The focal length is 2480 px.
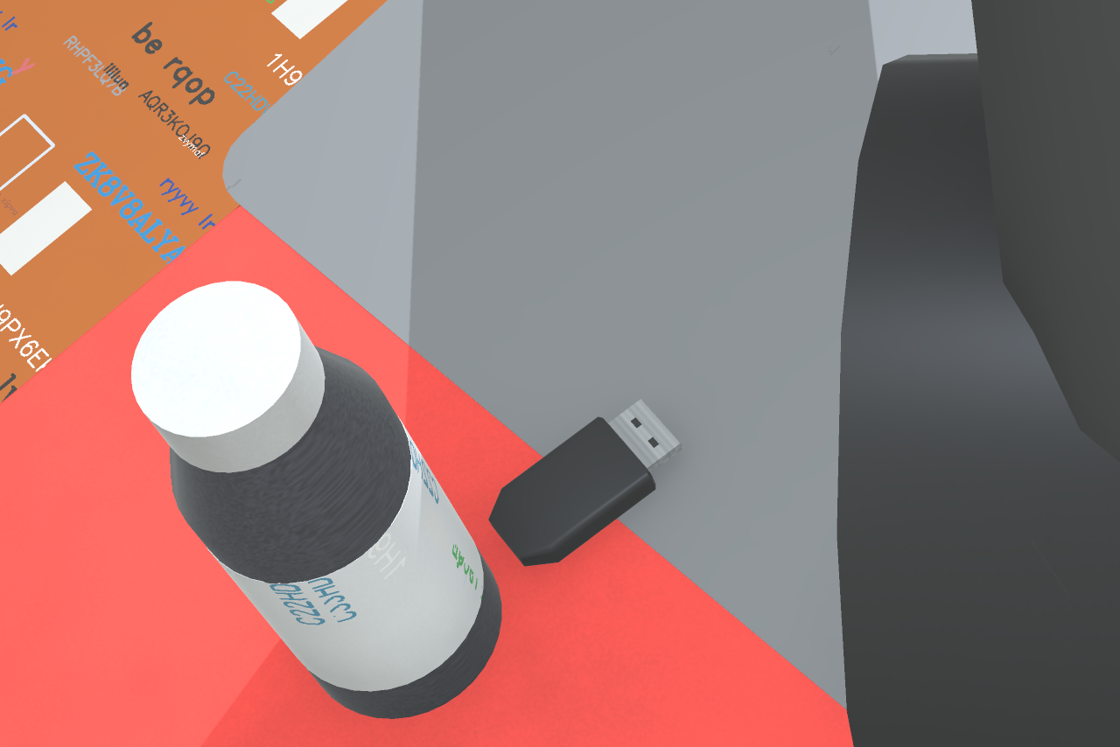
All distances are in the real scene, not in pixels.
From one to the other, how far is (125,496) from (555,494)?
9.9 centimetres

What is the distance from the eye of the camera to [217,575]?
524 millimetres

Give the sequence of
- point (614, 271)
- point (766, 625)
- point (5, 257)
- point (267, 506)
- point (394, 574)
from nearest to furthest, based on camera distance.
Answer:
1. point (267, 506)
2. point (394, 574)
3. point (766, 625)
4. point (614, 271)
5. point (5, 257)

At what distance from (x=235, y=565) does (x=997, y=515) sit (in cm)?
18.9

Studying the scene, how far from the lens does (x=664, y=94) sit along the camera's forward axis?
559 mm

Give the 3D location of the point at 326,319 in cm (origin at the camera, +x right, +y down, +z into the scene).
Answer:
(-5.2, -1.2, 55.0)

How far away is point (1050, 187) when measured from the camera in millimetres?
257

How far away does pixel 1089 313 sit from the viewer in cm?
26.7

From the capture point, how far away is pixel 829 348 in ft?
1.695

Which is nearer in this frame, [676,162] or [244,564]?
[244,564]

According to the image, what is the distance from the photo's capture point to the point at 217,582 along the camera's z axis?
524 millimetres

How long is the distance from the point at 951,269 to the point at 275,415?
0.489ft

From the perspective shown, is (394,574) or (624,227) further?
(624,227)

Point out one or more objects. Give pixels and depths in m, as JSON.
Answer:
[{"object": "plug", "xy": [583, 485], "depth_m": 0.506}]

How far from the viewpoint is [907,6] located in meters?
0.555

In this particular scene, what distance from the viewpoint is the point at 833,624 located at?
486 millimetres

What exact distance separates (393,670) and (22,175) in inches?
49.34

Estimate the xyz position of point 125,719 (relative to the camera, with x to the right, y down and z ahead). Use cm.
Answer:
(-9.0, 7.2, 51.3)
